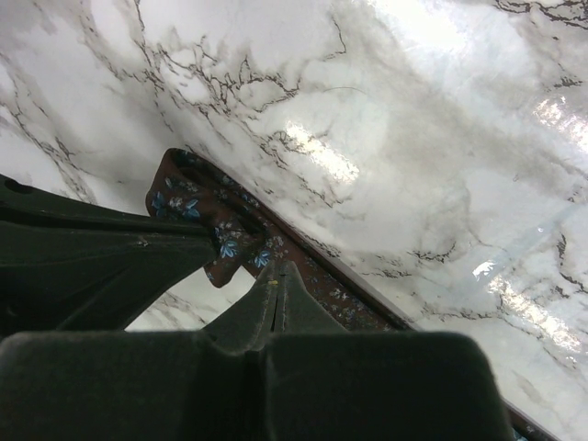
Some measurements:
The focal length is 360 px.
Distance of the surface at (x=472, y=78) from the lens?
The picture puts the surface at (x=472, y=78) at a depth of 13.8 centimetres.
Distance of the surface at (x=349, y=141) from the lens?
The picture puts the surface at (x=349, y=141) at a depth of 16.4 centimetres.
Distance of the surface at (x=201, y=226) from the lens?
The picture puts the surface at (x=201, y=226) at a depth of 17.4 centimetres.
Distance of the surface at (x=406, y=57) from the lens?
The picture puts the surface at (x=406, y=57) at a depth of 14.4 centimetres.
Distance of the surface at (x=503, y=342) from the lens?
The picture puts the surface at (x=503, y=342) at a depth of 16.9 centimetres.
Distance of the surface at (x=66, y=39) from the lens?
The picture puts the surface at (x=66, y=39) at a depth of 20.3 centimetres.
